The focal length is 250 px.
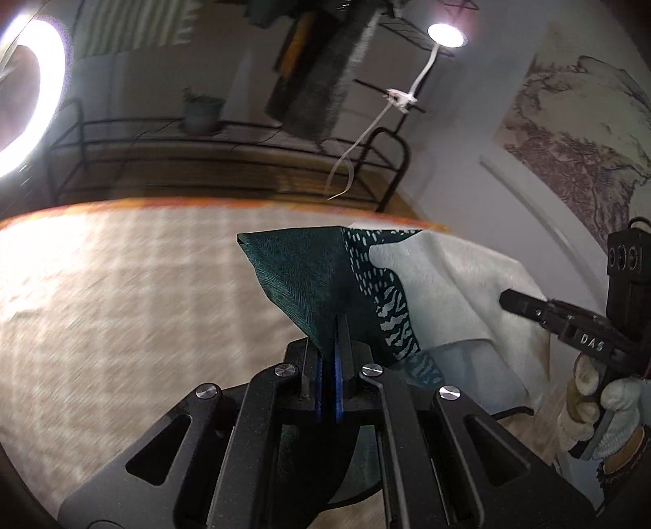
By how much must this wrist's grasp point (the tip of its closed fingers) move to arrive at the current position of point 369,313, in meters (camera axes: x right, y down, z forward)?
(0.027, 0.000, 0.023)

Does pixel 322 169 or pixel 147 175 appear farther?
pixel 322 169

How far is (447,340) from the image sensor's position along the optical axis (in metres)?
0.164

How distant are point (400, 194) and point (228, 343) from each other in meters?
1.544

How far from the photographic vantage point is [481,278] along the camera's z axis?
0.180 metres

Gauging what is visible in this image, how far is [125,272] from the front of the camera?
22.3 cm

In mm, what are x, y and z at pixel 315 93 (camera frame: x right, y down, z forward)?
(-31, -459, 595)

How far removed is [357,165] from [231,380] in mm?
1338

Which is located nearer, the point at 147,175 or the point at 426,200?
the point at 147,175

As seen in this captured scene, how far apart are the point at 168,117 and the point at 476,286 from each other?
1.144 metres

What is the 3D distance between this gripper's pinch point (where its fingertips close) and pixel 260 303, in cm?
15.8

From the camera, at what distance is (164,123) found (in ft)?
2.367

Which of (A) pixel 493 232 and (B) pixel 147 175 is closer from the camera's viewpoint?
(B) pixel 147 175

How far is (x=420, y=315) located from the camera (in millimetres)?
168

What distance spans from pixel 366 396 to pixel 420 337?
10.7cm

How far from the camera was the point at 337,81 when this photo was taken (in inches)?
22.41

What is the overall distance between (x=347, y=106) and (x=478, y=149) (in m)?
0.765

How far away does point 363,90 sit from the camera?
1.197 m

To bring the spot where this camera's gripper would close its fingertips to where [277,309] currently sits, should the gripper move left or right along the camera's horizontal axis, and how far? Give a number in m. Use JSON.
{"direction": "left", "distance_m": 0.055}

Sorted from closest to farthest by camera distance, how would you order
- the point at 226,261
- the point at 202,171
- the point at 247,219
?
the point at 226,261
the point at 247,219
the point at 202,171

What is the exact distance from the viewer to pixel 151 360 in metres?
0.176

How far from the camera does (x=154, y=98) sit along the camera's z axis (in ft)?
2.674

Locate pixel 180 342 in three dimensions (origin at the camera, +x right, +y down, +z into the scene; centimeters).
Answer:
(-14.1, 8.3, 20.3)

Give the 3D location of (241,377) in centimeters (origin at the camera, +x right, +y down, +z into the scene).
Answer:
(-7.8, 11.1, 20.3)

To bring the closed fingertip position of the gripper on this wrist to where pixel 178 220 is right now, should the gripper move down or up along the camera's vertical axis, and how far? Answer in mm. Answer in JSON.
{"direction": "up", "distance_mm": 88}

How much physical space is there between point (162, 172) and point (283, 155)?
65.8 centimetres

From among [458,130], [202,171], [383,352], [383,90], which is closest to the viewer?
[383,352]
